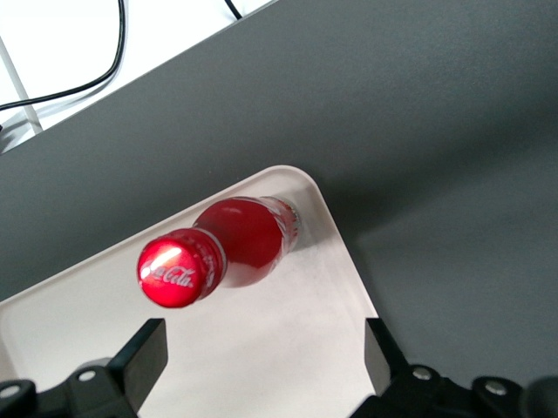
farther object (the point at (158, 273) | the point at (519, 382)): the point at (519, 382)
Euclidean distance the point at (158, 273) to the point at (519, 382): 0.306 m
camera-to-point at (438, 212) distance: 0.277 m
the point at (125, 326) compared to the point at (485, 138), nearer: the point at (485, 138)
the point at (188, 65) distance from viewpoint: 0.303 m
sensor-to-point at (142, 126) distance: 0.312 m
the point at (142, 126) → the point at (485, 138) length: 0.298 m
